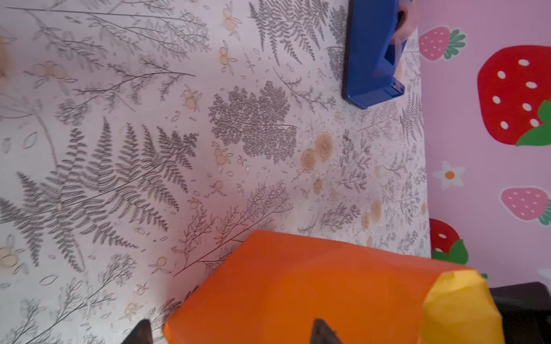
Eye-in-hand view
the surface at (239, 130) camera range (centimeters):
28.0
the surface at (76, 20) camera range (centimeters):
17.6
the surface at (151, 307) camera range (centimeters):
21.2
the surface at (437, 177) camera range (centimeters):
70.1
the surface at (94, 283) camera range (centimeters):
18.2
